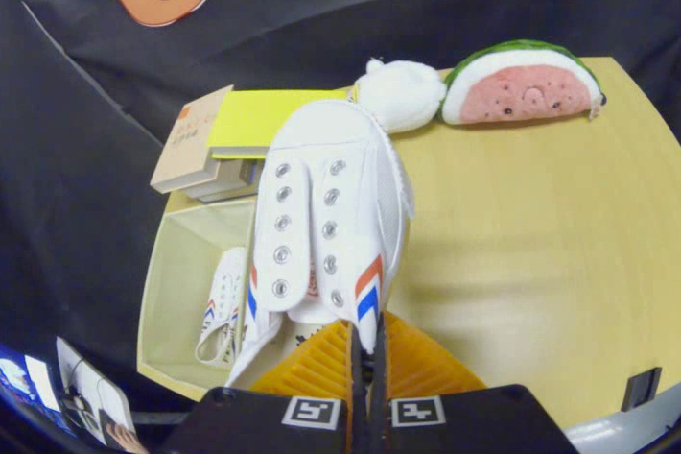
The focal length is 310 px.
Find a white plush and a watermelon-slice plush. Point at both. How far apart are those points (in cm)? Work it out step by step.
White plush: at (402, 92), depth ≈ 48.4 cm
Watermelon-slice plush: at (521, 86), depth ≈ 41.7 cm
Offset in the image plane ≈ 18.3 cm
Depth offset = 48.4 - 41.7 = 6.7 cm
Distance = sqrt(offset in the image plane^2 + depth offset^2) = sqrt(18.3^2 + 6.7^2) = 19.5 cm
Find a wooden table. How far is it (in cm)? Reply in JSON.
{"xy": [563, 238], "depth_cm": 36.7}
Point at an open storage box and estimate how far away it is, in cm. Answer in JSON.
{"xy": [179, 286], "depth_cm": 39.3}
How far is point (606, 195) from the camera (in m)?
0.377
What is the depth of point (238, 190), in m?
0.557
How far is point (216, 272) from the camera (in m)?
0.468
